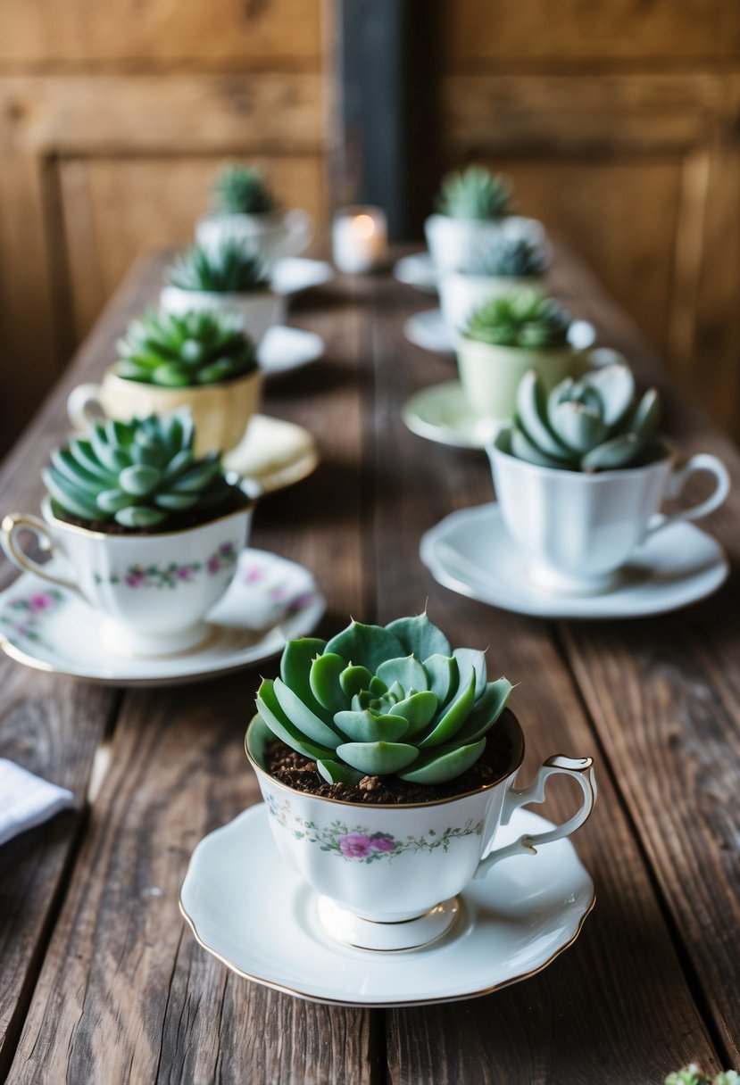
Distance from camera to pixel 13,279: does it exceed 100 cm? Write 1 for yes and 0 for no. -> 1
Say the depth of the white teacup seen at 405,845. -> Its depth is about 61.0 cm.
Who's farther from the camera here, the glass votive holder seen at 359,239 or the small succulent sprout seen at 383,703? -> The farther one is the glass votive holder.
Let me know the depth of the cup pedestal foot seen at 386,928. -> The camera is 63.7 cm from the cup pedestal foot seen at 386,928.
Estimate how far from the lens the teacup saucer seen at 353,975 is. -> Looks like 61.9 cm.
Does pixel 322,72 lie beyond 100 cm of the camera? Write 1 for yes and 0 for no. -> 1
